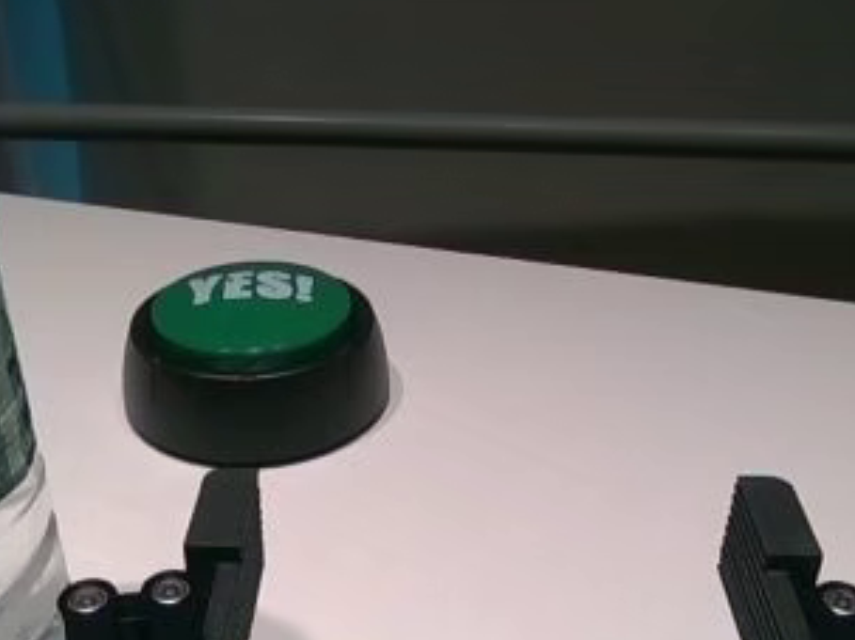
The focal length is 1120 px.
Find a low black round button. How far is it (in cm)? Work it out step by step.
Location: (255, 356)
Endpoints: (125, 363), (385, 363)
Apparent span = 385 - 125 = 260 px
Physical span ≈ 8.1 cm
Depth = focal length * physical span / apparent span = 1120 * 8.1 / 260 = 34.9 cm
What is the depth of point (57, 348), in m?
0.403
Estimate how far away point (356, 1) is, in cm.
91.5
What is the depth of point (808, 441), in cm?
35.2
